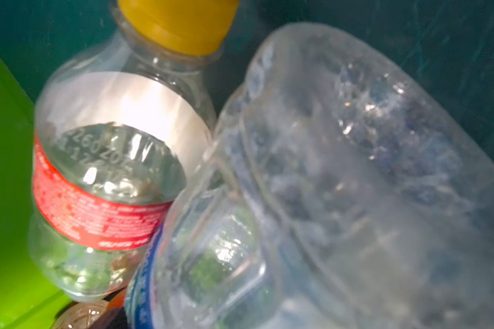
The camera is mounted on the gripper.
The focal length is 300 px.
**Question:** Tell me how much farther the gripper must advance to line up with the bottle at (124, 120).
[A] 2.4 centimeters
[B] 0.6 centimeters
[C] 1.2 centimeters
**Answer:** A

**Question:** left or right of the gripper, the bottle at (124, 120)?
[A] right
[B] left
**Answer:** B

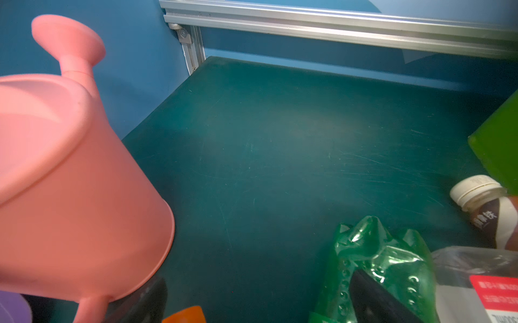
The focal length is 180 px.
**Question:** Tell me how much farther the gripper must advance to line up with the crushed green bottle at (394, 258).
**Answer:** 1.7 centimeters

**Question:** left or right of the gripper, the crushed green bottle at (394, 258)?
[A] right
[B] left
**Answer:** A

